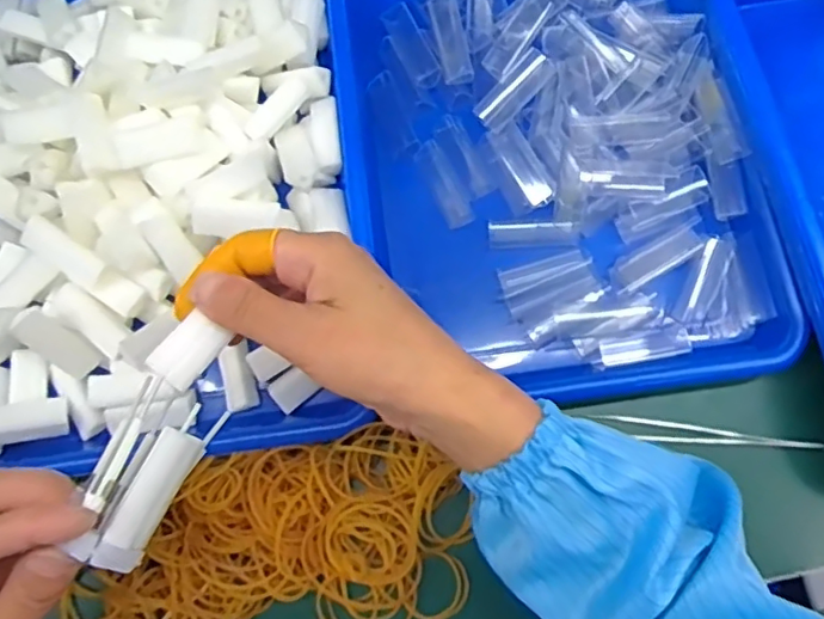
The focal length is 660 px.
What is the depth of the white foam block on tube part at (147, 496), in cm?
26.4
